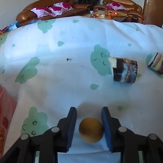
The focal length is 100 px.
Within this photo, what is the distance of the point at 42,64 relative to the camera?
0.629 ft

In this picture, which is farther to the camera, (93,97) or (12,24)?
(12,24)

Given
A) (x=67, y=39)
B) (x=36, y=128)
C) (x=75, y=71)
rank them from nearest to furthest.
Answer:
(x=36, y=128)
(x=75, y=71)
(x=67, y=39)

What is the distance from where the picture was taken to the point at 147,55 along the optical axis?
19.1 centimetres

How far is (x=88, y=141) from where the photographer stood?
93mm

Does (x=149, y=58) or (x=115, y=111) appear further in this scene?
(x=149, y=58)

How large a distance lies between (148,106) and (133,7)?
3.61 m

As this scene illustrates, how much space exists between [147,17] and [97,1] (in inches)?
77.41

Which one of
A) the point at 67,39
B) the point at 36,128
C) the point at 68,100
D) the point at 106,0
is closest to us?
the point at 36,128

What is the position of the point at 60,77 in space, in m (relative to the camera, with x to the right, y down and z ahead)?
(-0.035, -0.007, 0.170)

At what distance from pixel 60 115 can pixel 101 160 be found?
7.4 cm

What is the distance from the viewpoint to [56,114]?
0.416 feet

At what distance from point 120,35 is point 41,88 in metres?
0.18

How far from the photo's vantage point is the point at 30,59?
0.652 ft

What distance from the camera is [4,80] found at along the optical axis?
0.572ft

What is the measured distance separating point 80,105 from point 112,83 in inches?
2.42

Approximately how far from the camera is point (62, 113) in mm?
127

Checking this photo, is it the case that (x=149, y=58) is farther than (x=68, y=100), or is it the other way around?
(x=149, y=58)

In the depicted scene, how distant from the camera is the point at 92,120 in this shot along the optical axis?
97mm

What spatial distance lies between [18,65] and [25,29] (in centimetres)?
8.8

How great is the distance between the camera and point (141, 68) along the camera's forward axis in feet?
0.58

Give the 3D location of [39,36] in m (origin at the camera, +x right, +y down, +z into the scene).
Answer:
(-0.092, -0.098, 0.195)

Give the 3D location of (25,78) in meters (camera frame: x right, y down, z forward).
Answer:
(-0.104, -0.006, 0.173)
